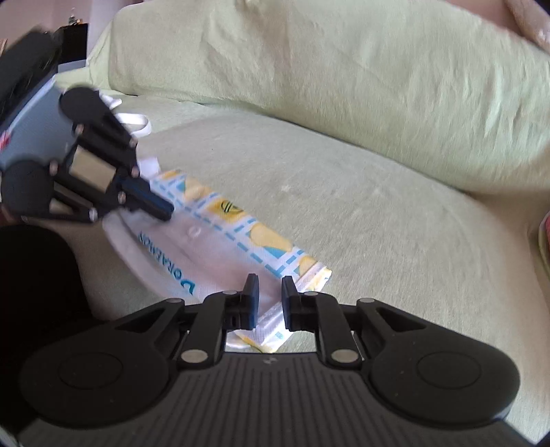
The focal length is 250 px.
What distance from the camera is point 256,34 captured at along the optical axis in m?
0.553

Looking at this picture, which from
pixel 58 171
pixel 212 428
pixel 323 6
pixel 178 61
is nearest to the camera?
pixel 212 428

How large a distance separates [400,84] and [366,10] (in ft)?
0.646

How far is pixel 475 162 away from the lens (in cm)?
43.6

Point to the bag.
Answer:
(240, 240)

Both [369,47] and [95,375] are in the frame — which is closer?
[95,375]

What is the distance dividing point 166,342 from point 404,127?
599mm

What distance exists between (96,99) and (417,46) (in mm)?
578

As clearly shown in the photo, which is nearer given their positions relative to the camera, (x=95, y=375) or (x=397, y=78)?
(x=95, y=375)

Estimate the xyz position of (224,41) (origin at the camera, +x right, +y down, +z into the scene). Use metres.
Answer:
(-0.127, -0.511, 0.602)

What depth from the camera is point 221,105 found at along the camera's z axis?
2.314 feet

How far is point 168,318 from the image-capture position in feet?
0.238

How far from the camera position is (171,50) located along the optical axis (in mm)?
680

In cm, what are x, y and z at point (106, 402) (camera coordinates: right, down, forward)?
(-3.3, 3.7, 3.4)

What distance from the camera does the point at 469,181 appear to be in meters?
0.472

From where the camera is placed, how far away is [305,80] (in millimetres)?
555

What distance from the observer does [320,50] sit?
0.499 m

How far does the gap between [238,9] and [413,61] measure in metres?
0.486
